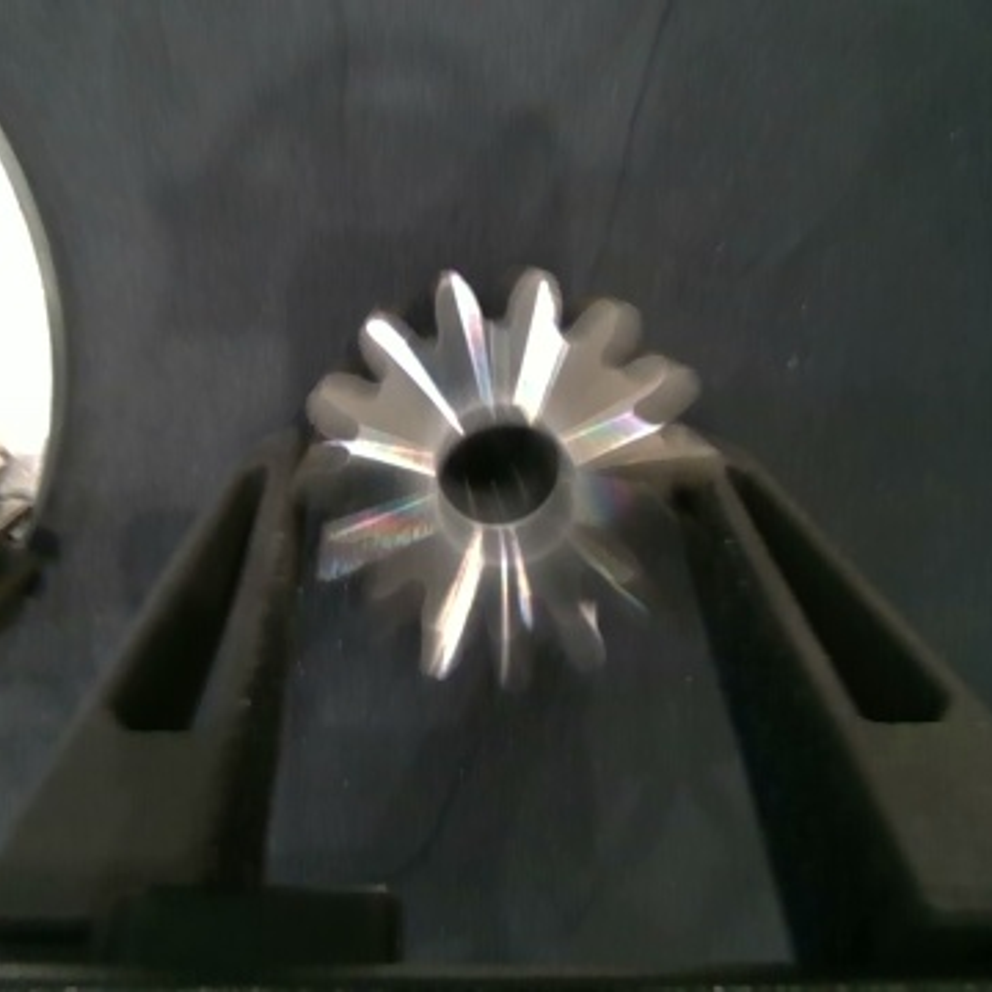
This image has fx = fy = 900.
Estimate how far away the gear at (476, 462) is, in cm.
10.8
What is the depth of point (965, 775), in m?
0.07
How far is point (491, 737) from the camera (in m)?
0.16
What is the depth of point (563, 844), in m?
0.17
